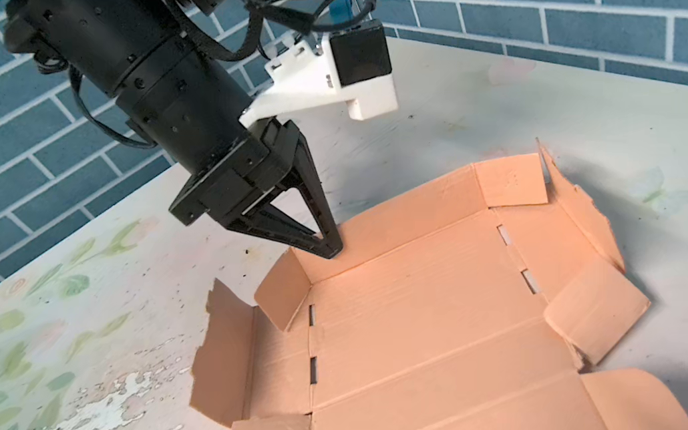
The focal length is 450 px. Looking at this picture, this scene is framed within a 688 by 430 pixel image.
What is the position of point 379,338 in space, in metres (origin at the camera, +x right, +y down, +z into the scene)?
(0.024, 0.074, 0.283)

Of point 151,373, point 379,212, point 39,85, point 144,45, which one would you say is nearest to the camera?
point 144,45

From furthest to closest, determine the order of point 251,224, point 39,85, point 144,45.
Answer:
point 39,85
point 251,224
point 144,45

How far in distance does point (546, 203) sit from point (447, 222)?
0.232 ft

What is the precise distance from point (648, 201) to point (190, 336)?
0.35m

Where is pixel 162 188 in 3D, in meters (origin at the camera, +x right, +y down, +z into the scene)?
(-0.220, -0.028, 0.602)

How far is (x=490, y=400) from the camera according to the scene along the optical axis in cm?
22.3

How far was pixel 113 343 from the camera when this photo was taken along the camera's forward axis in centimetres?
41.0

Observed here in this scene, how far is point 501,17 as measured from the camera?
1.577 feet

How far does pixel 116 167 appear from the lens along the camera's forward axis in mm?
672

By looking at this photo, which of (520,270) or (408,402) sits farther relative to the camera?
(520,270)

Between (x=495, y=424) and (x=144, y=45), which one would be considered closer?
(x=495, y=424)

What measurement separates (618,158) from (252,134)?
253 millimetres

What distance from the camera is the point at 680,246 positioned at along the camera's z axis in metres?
0.24

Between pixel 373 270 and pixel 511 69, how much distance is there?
0.27 meters

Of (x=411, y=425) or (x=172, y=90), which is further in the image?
(x=172, y=90)

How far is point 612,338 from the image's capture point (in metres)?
0.21

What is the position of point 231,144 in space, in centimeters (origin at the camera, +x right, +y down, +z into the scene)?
(-6.2, -3.7, 27.1)

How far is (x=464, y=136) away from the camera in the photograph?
1.344ft

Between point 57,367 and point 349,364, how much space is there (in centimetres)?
28.5

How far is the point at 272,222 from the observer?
30.7cm

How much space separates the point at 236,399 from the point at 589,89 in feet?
1.20

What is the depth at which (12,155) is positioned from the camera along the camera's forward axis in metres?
0.61
